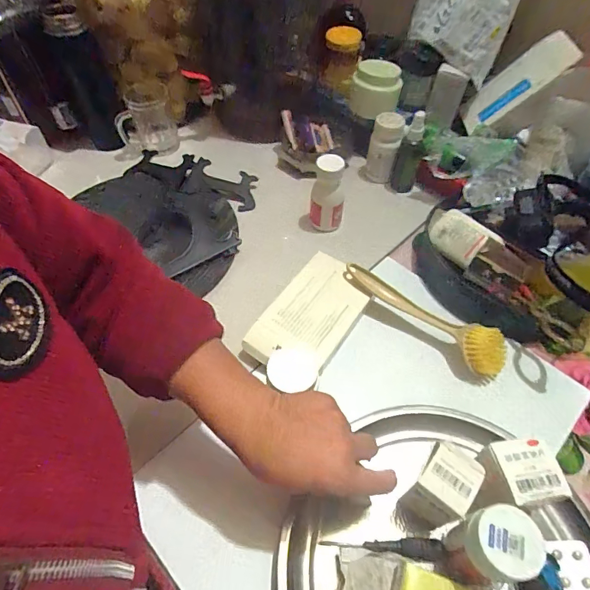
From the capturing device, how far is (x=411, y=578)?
35.4 centimetres

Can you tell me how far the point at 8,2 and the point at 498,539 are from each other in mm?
867

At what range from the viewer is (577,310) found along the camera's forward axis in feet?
1.549

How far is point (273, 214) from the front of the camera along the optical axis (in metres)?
0.657

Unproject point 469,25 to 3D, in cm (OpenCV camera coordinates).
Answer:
(26.5, -40.8, 61.7)

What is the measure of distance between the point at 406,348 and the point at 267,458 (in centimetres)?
26.9

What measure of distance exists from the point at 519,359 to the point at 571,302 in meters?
0.089

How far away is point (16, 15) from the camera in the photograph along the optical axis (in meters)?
0.592

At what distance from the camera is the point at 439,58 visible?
0.651 meters

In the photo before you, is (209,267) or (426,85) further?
(426,85)

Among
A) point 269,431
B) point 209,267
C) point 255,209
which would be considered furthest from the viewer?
point 255,209

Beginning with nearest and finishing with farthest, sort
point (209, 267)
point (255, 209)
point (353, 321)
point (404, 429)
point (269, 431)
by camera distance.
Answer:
point (269, 431) < point (404, 429) < point (353, 321) < point (209, 267) < point (255, 209)

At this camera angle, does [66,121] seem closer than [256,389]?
No

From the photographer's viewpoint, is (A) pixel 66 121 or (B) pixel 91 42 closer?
(B) pixel 91 42

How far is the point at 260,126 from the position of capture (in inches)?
30.54

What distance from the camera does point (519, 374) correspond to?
49.4 cm

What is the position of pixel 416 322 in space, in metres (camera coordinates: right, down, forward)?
(0.154, 0.034, 0.526)

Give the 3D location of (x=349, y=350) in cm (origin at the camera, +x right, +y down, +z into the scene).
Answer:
(6.9, 7.1, 53.3)

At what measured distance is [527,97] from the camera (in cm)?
62.5

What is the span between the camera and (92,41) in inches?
24.05

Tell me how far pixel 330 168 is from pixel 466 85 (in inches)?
12.08

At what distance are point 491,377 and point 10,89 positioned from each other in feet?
2.666

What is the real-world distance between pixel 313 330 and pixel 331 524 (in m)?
0.199
